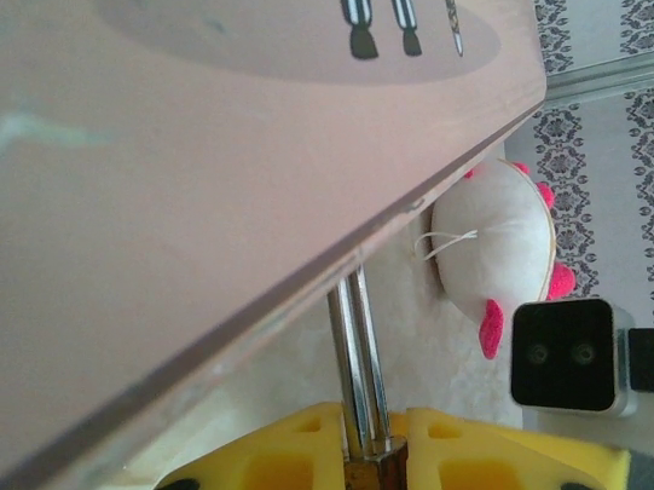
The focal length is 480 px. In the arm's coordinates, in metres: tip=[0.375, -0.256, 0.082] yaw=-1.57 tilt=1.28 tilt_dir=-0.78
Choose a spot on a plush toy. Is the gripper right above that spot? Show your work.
Plush toy: pixel (497, 246)
Going straight down, the gripper lands at: (135, 419)
Offset right in the picture: about 0.194 m
Offset up in the picture: about 0.097 m
Picture right, in the arm's axes = (cos(yaw), sin(yaw)) = (cos(-1.57), sin(-1.57)) = (0.001, -1.000)
Picture up, in the arm's axes = (-sin(yaw), cos(yaw)) = (1.000, 0.001)
Move = offset right * picture right + offset up * picture up = 0.194 * (0.001, -1.000) + 0.097 * (1.000, 0.001) = (0.097, -0.194) m
Goal = tip + move = (0.375, -0.256) + (0.097, -0.194) = (0.472, -0.450) m
Length of the move = sqrt(0.097^2 + (-0.194)^2) = 0.217 m
Lined up (within 0.02 m)? 0.217 >= 0.02, so no
